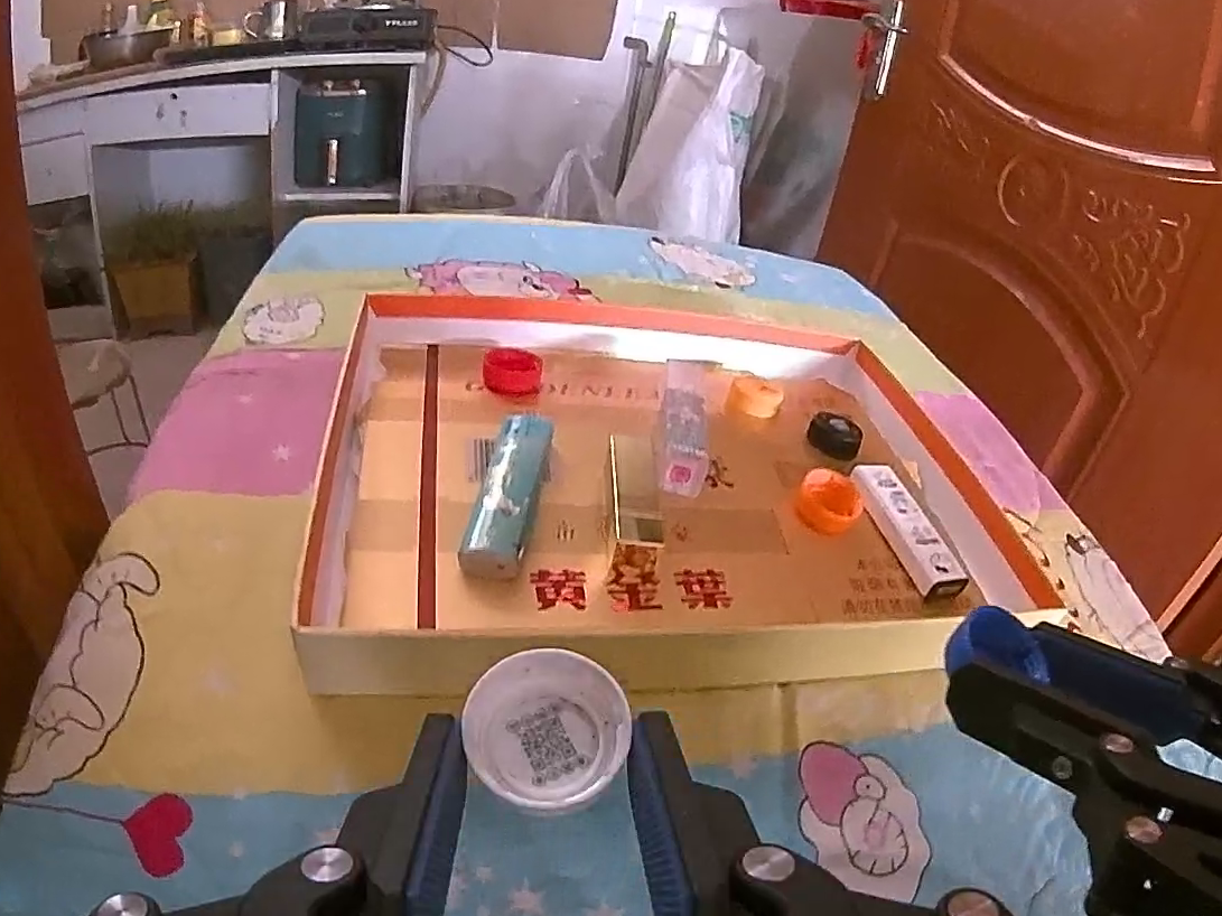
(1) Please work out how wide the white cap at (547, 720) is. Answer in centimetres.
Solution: approximately 3.0 centimetres
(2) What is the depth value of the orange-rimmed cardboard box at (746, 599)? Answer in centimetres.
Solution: approximately 25.6 centimetres
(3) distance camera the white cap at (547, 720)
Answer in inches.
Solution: approximately 4.9 inches
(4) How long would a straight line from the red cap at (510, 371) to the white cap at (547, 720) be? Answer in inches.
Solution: approximately 9.3 inches
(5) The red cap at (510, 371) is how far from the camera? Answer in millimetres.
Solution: approximately 328 millimetres
